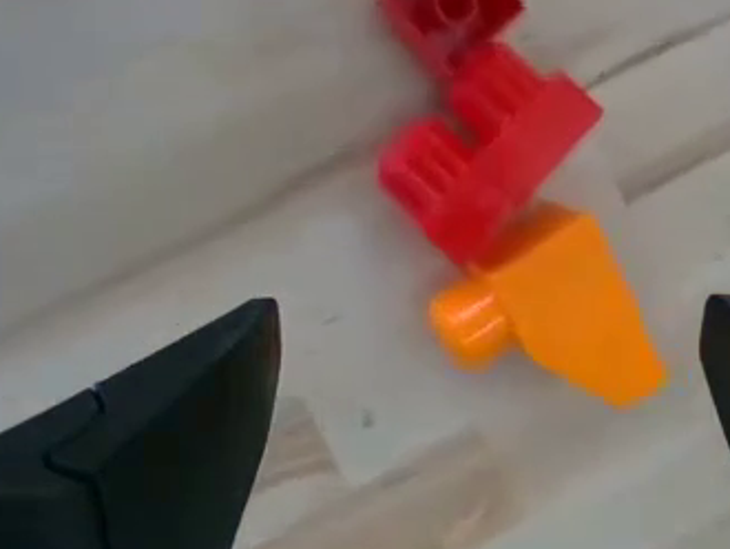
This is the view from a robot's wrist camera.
1. If the orange block near (x=543, y=299) were knocked straight sideways toward the farther of the photo's left and right edges, which edge would it head for, left or right?
left
2. Measuring sideways from the orange block near (x=543, y=299), which edge of the frame, left or right, could a ruler reach in the shortest distance?
right
